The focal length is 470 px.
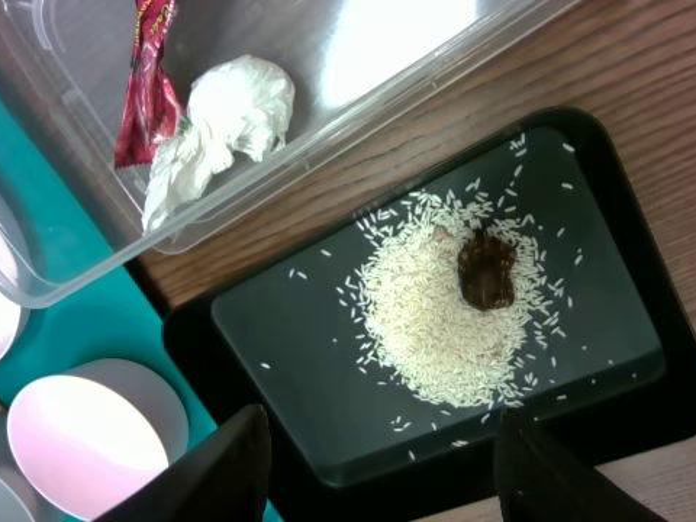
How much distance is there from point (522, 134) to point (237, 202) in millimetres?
173

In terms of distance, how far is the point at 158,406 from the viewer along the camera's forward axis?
1.065 feet

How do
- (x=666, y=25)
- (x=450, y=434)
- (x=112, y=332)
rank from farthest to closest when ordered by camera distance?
(x=112, y=332), (x=450, y=434), (x=666, y=25)

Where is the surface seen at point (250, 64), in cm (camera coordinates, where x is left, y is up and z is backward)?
(4.9, 9.9, -23.9)

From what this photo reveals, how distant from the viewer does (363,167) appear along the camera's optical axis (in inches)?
10.76

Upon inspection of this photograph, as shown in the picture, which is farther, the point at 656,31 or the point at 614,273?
the point at 614,273

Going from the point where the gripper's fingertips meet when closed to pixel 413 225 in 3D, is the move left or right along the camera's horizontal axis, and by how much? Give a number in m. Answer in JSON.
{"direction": "right", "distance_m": 0.032}

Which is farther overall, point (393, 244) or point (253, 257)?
point (253, 257)

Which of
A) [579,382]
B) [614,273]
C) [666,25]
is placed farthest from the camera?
[579,382]

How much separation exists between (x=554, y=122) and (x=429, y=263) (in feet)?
0.33

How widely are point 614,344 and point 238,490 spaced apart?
254mm

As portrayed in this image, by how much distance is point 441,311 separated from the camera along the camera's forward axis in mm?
283

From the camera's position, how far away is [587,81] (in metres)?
0.23

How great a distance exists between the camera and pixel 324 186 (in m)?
0.28

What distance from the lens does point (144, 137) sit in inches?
10.65

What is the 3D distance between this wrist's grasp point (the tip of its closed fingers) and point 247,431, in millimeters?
27

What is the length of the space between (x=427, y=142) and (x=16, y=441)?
341 millimetres

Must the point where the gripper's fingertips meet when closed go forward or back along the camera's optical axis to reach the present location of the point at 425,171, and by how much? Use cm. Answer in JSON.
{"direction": "forward", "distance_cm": 16.8}

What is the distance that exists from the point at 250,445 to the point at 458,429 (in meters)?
0.25

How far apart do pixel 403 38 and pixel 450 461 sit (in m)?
0.26

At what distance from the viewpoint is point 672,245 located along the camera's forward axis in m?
0.24

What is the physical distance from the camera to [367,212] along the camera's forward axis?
27.7 cm

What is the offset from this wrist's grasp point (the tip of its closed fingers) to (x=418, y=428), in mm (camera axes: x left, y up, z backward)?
(-41, -78, -219)

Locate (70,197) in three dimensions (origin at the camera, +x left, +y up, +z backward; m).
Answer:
(0.183, 0.042, -0.323)

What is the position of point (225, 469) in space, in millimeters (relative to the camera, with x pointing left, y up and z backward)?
(18, -31, -72)

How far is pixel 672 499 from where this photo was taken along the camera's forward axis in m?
0.29

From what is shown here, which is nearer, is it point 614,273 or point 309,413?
point 614,273
